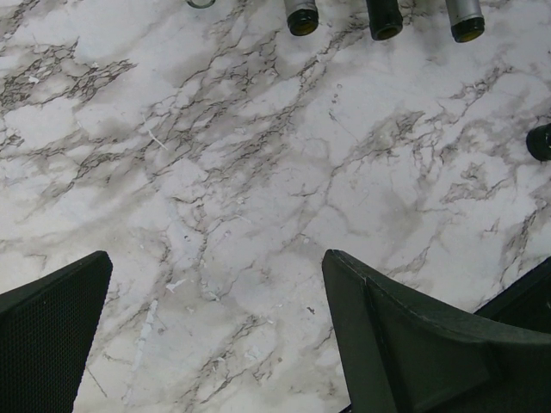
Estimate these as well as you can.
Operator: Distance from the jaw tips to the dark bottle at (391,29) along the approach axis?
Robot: The dark bottle at (391,29) is 28.4 centimetres ahead.
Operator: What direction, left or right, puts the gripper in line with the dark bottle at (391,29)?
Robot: Pretty sure it's right.
